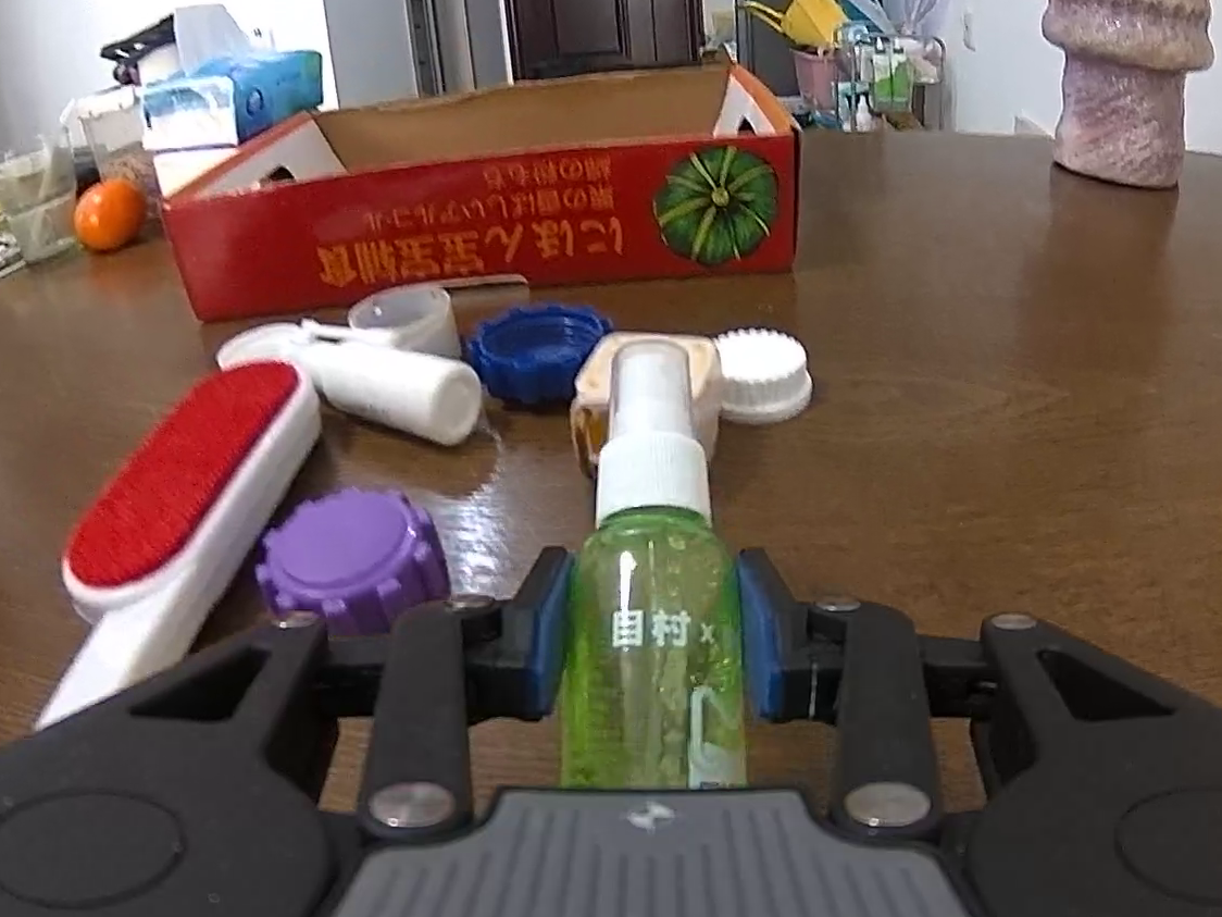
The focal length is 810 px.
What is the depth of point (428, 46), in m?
3.53
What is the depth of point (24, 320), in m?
0.43
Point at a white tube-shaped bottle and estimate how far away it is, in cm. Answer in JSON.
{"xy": [391, 381], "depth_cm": 27.2}
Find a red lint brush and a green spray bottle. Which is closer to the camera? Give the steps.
Red lint brush: at (190, 479), depth ≈ 21.8 cm
Green spray bottle: at (652, 604), depth ≈ 11.6 cm
Depths: 11.6 < 21.8
Closer to the camera: green spray bottle
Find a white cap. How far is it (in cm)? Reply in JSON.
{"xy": [761, 375], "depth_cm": 27.6}
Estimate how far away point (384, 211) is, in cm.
36.4
